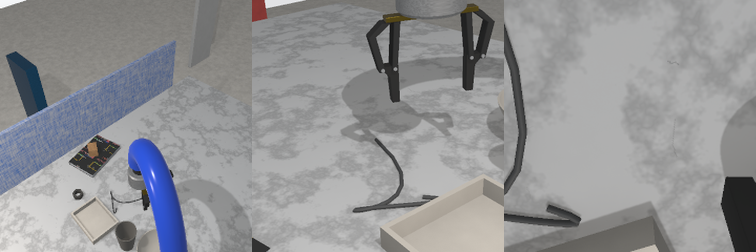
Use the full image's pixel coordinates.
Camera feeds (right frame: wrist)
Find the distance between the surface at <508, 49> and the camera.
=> Approximately 7.7 in.
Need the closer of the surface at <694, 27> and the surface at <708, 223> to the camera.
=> The surface at <694, 27> is nearer the lens.
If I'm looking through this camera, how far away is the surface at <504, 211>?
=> About 10.1 in from the camera.
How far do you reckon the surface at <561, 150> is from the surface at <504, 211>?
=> approx 2.6 in
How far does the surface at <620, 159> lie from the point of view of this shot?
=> Estimated at 9.3 in.
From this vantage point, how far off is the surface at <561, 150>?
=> It's roughly 9.1 in from the lens.
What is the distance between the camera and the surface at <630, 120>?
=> That's 8.8 in.
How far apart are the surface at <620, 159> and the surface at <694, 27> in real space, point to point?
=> Roughly 3.7 in.
